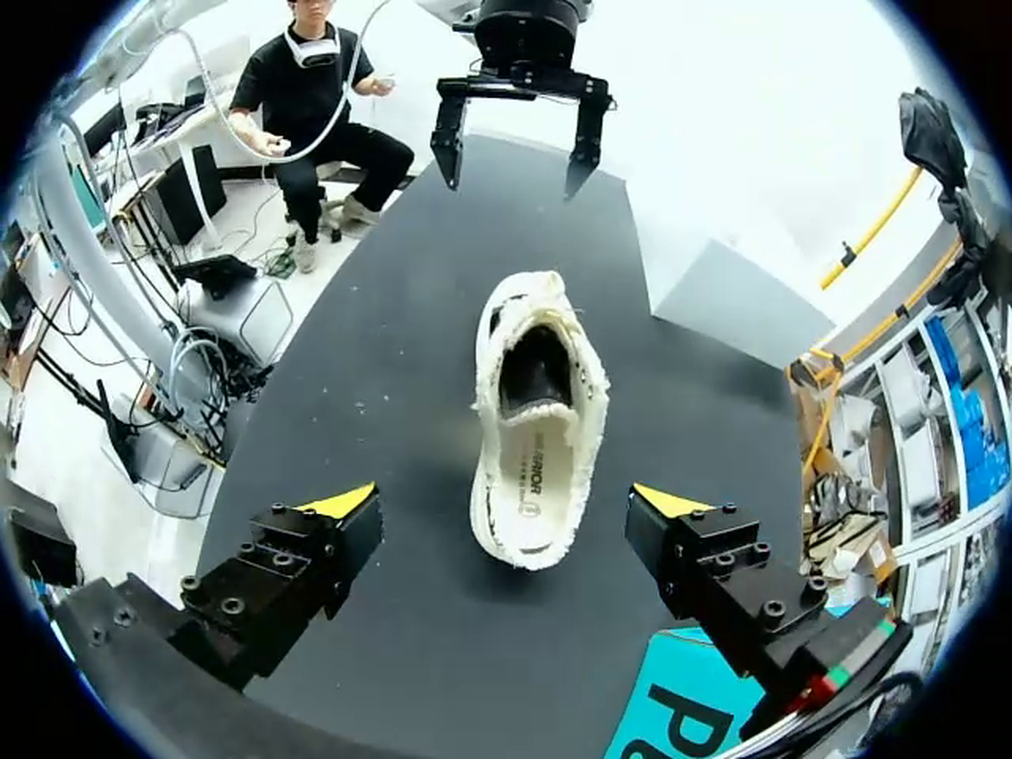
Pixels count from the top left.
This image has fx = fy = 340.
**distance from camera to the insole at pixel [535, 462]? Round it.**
0.23m or so.

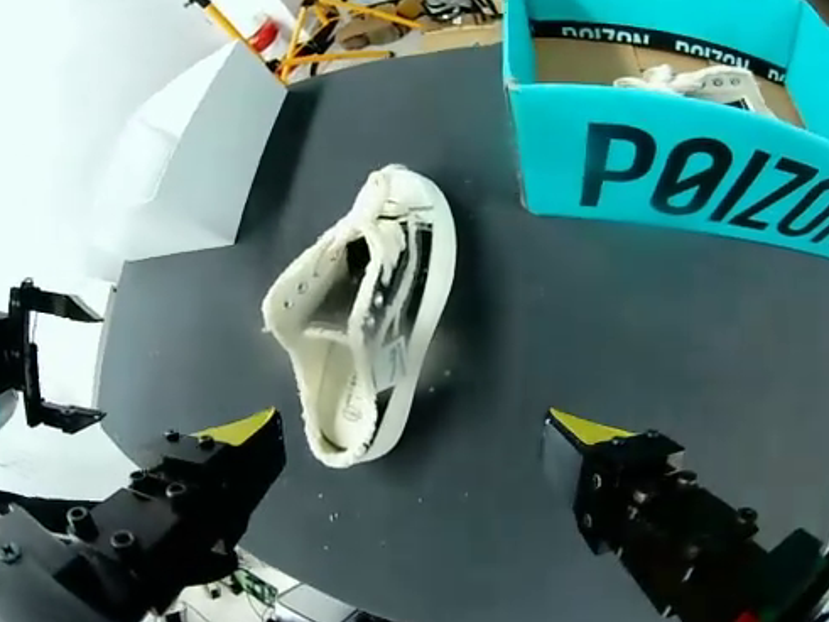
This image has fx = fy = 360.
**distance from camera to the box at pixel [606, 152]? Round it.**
0.19m or so.

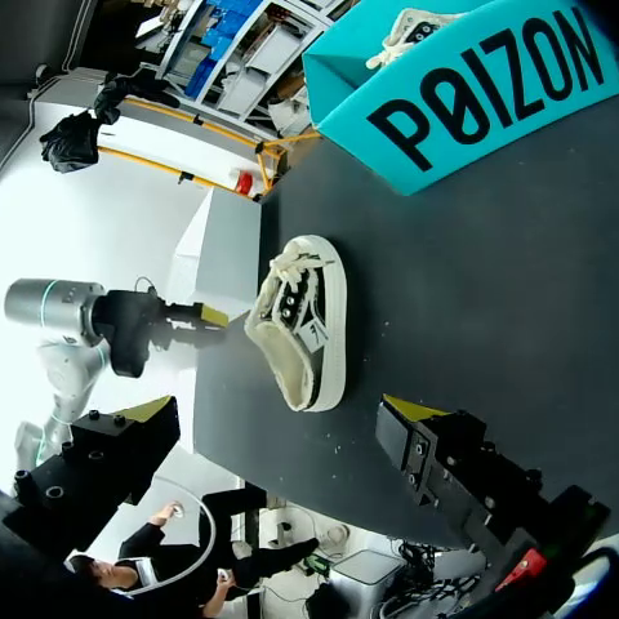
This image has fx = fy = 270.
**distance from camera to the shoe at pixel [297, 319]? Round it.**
0.33m or so.

